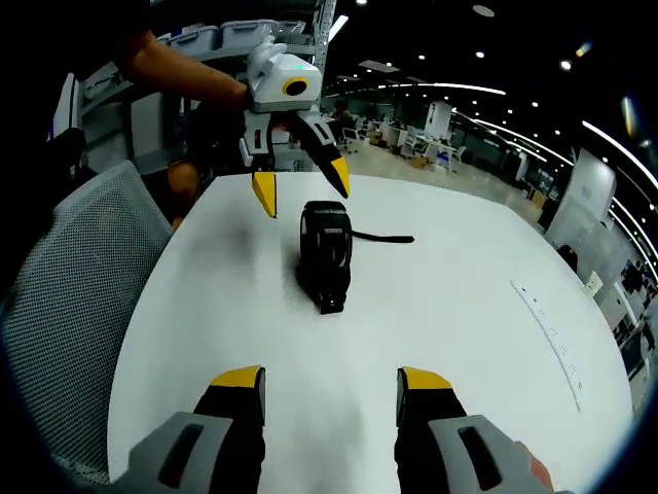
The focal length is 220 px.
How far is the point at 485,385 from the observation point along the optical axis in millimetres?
163

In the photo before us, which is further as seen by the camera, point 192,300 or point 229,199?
point 229,199

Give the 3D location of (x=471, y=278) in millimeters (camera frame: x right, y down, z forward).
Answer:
(222, 27, 296)

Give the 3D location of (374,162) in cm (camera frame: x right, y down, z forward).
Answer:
(73.8, -173.0, 345.9)

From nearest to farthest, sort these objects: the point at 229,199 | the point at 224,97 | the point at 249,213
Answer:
the point at 224,97 → the point at 249,213 → the point at 229,199

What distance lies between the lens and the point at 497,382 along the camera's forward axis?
0.537 ft

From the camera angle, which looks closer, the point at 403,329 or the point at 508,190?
the point at 403,329

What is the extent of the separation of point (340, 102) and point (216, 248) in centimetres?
584.6

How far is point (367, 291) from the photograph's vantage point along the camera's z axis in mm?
252

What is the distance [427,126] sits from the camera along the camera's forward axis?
4348mm

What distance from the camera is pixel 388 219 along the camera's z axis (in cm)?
39.7

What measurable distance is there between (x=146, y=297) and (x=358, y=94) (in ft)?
20.272

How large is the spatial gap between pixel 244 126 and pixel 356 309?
0.245m

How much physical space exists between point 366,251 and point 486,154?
589.8 cm

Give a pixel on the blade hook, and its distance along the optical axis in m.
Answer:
(329, 303), 0.214 m

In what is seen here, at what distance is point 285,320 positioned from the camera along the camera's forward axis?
20.7 cm

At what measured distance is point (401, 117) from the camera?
4515 millimetres

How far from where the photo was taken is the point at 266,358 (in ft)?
0.569
